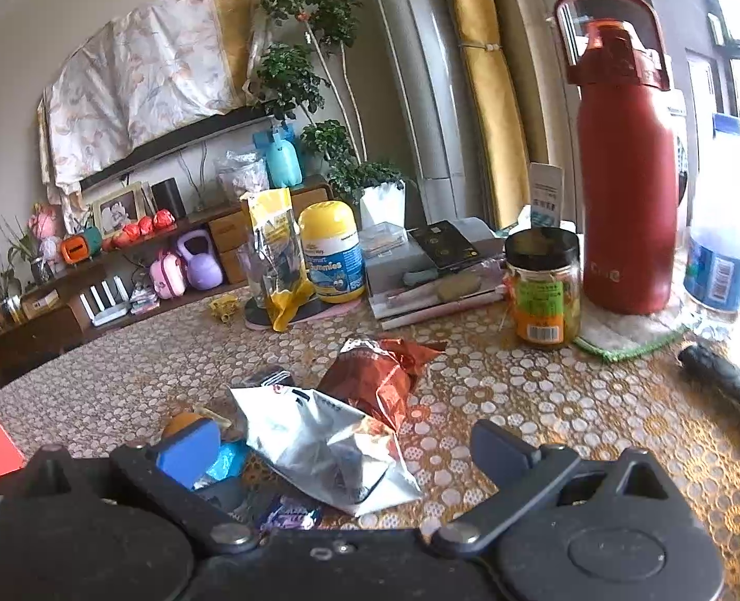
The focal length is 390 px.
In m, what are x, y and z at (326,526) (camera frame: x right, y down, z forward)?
(-0.023, 0.123, 0.185)

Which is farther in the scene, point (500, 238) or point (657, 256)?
point (500, 238)

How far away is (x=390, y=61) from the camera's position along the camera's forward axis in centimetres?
136.4

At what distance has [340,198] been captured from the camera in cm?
145.5

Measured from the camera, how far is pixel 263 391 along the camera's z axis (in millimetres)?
218

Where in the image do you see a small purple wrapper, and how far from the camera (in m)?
[288, 518], 0.183 m

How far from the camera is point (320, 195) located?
57.38 inches

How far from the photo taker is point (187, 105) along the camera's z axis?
53.73 inches

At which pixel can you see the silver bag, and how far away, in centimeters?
(324,441), 20.7 centimeters

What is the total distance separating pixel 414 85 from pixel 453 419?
1.402 meters

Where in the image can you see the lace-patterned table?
(588, 404)

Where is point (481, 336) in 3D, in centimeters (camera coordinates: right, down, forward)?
(9.5, 3.0, 32.3)

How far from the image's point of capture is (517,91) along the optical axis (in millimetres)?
1202

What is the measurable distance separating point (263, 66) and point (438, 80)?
0.661m

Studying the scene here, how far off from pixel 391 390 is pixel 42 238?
2.118 m

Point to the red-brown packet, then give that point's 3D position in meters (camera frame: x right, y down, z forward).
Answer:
(376, 380), at (0.004, 0.048, 0.228)

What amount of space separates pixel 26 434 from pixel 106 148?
1.625 m

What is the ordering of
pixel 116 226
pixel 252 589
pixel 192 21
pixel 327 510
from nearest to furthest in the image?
1. pixel 252 589
2. pixel 327 510
3. pixel 192 21
4. pixel 116 226

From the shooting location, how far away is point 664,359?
23.7cm

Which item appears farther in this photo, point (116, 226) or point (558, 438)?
point (116, 226)

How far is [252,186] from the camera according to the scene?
1422mm
